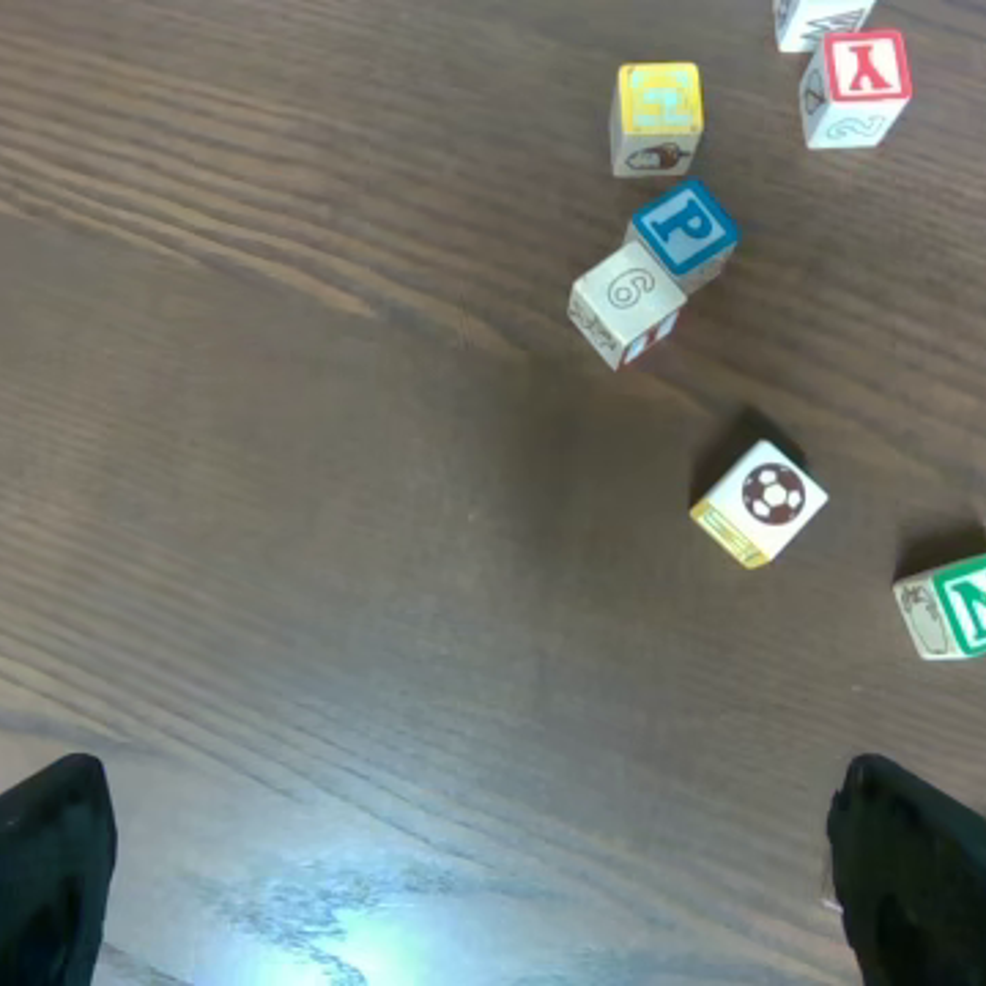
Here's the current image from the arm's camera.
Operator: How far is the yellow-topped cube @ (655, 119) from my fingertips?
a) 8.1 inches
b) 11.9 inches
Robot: b
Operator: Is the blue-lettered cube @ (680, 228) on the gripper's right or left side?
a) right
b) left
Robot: a
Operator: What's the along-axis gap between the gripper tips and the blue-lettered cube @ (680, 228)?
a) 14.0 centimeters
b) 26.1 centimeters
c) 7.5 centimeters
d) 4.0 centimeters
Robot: b
